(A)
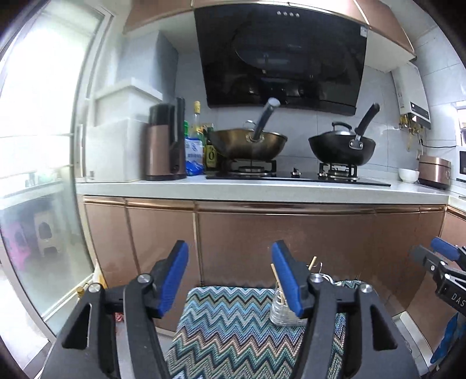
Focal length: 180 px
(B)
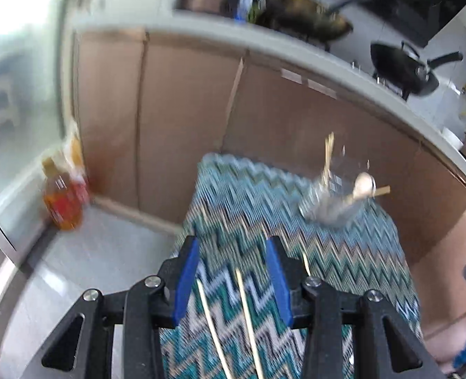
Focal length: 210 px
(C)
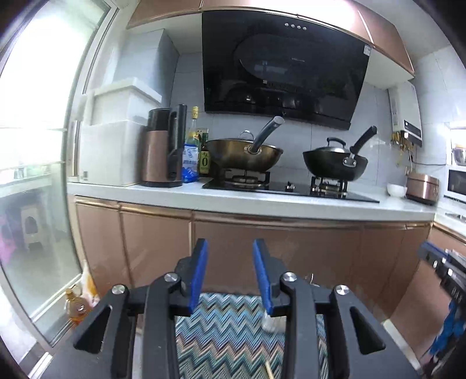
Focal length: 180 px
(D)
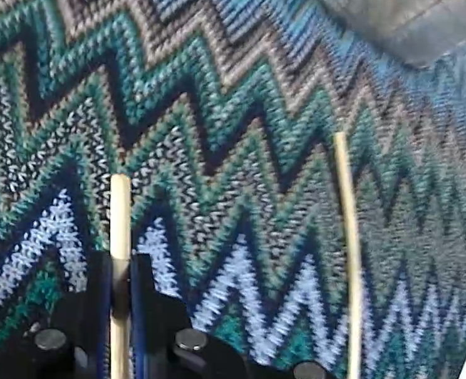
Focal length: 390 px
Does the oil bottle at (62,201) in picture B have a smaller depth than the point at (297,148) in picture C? Yes.
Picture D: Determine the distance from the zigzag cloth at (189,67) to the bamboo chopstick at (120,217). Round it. ~10 centimetres.
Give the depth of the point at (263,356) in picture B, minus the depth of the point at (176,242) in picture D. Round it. 7 centimetres.
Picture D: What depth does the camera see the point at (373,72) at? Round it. ~27 centimetres.
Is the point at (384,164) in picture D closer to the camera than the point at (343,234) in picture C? Yes.
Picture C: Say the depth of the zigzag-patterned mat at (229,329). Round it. ~39 centimetres.
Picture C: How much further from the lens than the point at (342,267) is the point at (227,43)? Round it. ~10 centimetres.
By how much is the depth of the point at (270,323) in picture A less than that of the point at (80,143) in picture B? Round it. 26 centimetres.
